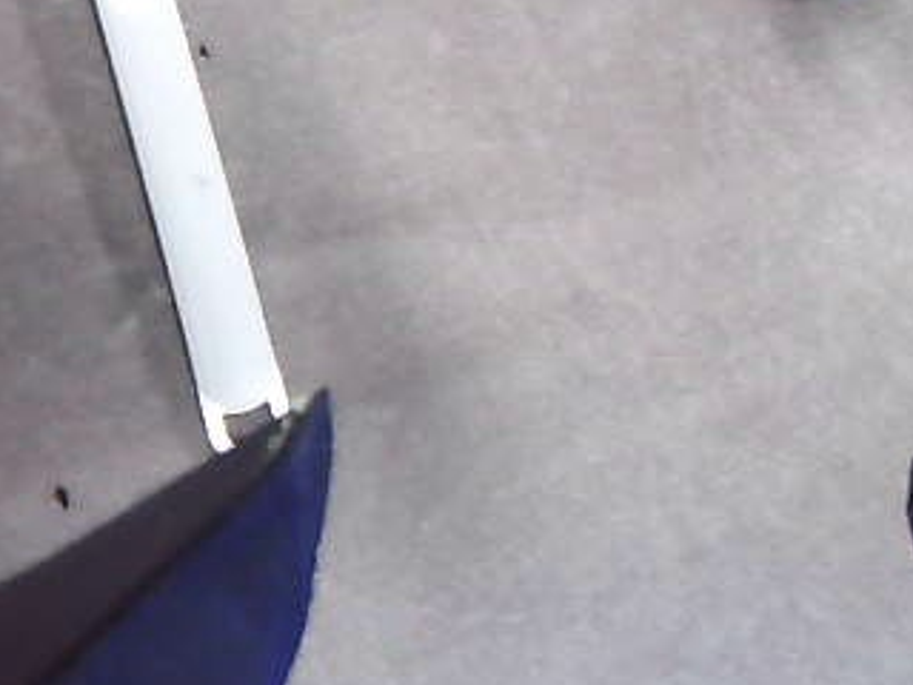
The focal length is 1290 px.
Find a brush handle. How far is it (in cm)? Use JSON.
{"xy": [158, 89], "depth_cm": 32.6}
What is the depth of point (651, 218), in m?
0.376
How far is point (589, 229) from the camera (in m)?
0.366
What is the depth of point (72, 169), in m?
0.318
